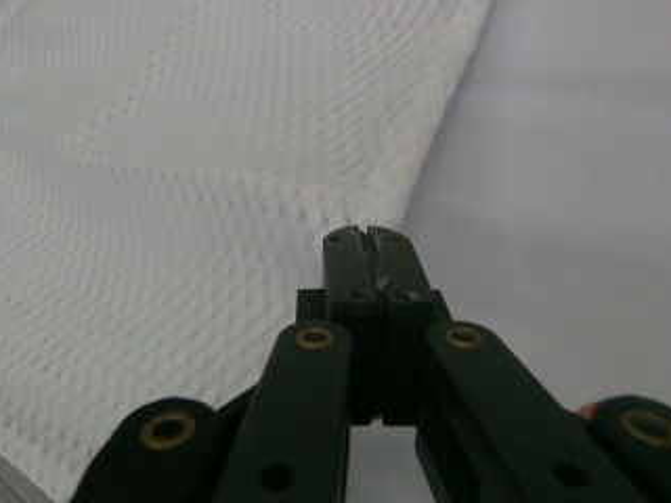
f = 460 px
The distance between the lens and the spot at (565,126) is six inches.
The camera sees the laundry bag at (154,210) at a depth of seven inches.
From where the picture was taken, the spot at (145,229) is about seven inches away.
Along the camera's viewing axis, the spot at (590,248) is five inches out.
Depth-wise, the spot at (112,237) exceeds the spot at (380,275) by four inches.
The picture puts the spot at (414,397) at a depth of three inches.
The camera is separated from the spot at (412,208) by six inches.
